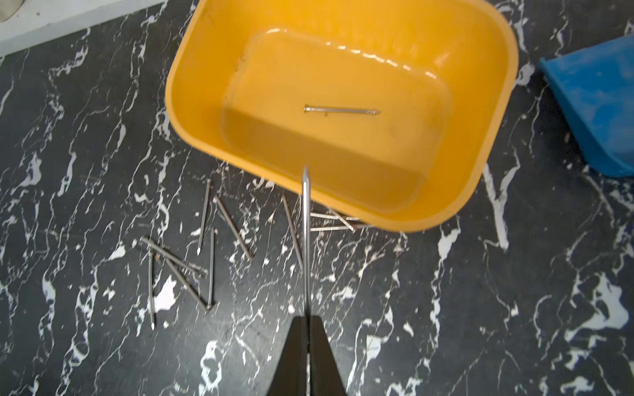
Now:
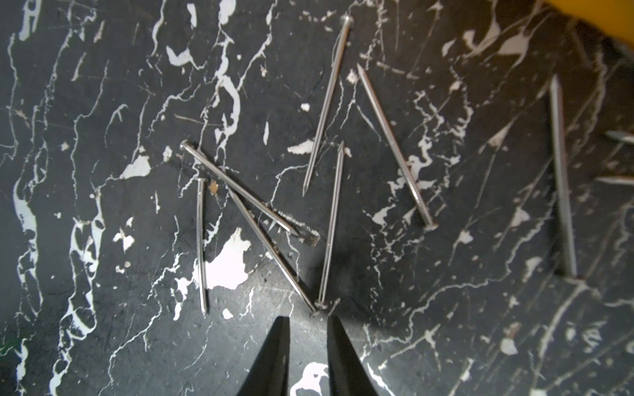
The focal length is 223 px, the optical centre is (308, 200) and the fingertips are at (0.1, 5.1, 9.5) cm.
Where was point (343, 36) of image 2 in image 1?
[207, 186]
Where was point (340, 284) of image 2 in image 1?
[219, 295]
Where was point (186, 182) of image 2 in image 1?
[143, 256]
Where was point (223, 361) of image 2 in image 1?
[164, 355]
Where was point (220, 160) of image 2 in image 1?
[160, 243]
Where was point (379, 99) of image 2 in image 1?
[225, 208]
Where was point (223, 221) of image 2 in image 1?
[162, 273]
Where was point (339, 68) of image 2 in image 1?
[208, 197]
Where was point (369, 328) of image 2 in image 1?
[234, 314]
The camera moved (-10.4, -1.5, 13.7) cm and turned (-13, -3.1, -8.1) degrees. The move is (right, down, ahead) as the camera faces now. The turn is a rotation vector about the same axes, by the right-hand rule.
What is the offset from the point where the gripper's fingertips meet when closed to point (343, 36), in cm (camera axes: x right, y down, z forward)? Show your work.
Same point in image 1: (207, 186)
Lens distortion: small
Without the rotation = (207, 186) rotated by (13, 3.1, 8.1) degrees = (223, 121)
Parallax in x = 223 − 343 = -120 px
Pixels from centre = 223 − 308 = -85 px
Depth = (focal length × move right − pixels from centre × move ahead) / parallax = (223 × (-10.4) − (-85) × 13.7) / (-120) = (-2319.2 − (-1164.5)) / (-120) = -1154.7 / (-120) = 9.6 cm
Right of the camera ≈ 1.5 cm
Down from the camera ≈ -6.6 cm
Offset = (right, down, depth) − fingertips = (1.5, -6.6, 9.6) − (0.1, 5.1, 9.5) = (1.4, -11.7, 0.1) cm
Between the fingers? no
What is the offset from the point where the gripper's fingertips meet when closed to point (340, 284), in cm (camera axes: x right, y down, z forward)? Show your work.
Same point in image 1: (219, 295)
Lens distortion: small
Without the rotation = (219, 295) rotated by (13, 3.1, 8.1) degrees = (229, 227)
Parallax in x = 229 − 340 = -111 px
Pixels from centre = 229 − 308 = -79 px
Depth = (focal length × move right − pixels from centre × move ahead) / parallax = (223 × (-10.4) − (-79) × 13.7) / (-111) = (-2319.2 − (-1082.3)) / (-111) = -1236.9 / (-111) = 11.1 cm
Right of the camera ≈ 1.7 cm
Down from the camera ≈ 3.9 cm
Offset = (right, down, depth) − fingertips = (1.7, 3.9, 11.1) − (0.1, 5.1, 9.5) = (1.6, -1.2, 1.6) cm
Between the fingers? no
